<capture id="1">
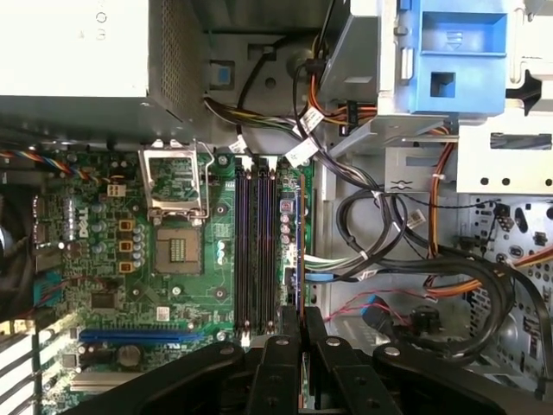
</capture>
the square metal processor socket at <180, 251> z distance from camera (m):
0.303
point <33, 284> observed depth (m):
0.256
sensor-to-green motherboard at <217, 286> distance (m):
0.306
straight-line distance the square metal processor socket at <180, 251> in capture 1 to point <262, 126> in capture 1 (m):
0.131
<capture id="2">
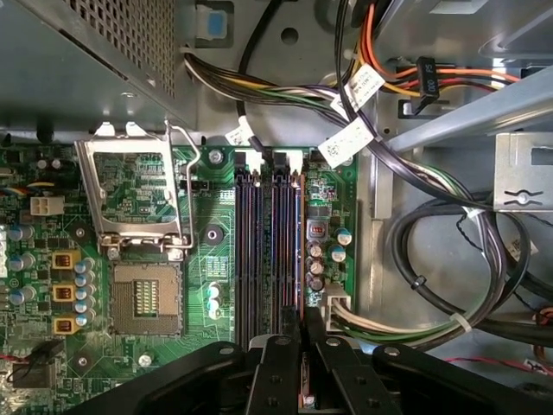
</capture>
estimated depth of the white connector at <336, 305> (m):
0.170
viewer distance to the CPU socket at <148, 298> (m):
0.193
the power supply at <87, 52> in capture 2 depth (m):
0.085
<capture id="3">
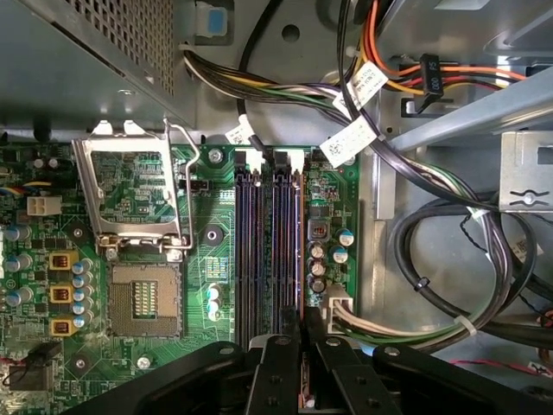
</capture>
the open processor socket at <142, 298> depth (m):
0.190
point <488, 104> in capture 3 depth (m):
0.096
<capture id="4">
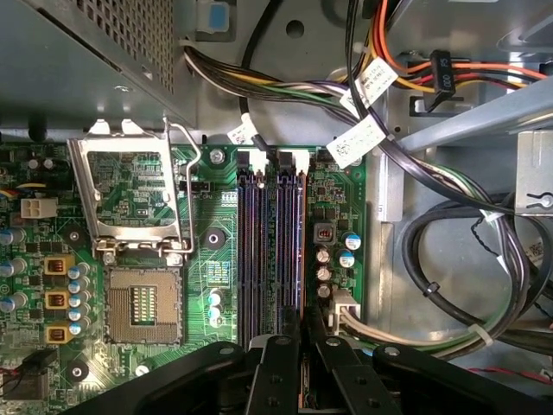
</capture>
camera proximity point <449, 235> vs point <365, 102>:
point <365, 102>
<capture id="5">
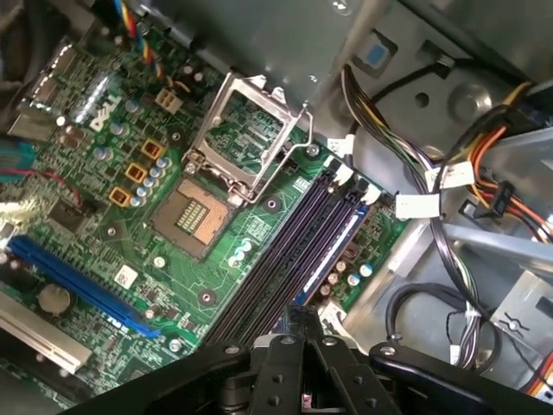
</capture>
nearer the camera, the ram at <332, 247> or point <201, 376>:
point <201, 376>
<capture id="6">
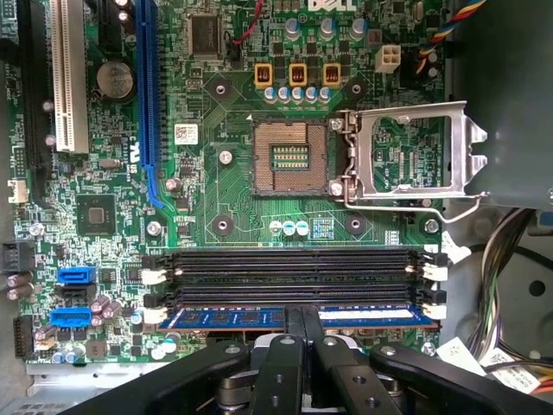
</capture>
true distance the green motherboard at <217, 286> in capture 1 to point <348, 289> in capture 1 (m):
0.121
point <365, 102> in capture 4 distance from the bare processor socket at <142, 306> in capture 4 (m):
0.153
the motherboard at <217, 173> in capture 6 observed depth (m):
0.192
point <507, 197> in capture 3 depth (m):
0.145
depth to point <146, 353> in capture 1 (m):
0.308
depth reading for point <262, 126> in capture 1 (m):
0.298
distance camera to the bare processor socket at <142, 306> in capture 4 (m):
0.183
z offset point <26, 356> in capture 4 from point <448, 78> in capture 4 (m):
0.031
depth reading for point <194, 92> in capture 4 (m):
0.184
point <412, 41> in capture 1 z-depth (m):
0.149
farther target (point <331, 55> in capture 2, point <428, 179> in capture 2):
point <331, 55> in capture 2
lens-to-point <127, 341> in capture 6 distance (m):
0.199
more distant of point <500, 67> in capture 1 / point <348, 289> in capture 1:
point <348, 289> in capture 1
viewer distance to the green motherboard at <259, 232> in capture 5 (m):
0.223
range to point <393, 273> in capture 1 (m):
0.320
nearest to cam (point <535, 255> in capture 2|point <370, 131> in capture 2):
point <370, 131> in capture 2
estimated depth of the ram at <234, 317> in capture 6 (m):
0.180
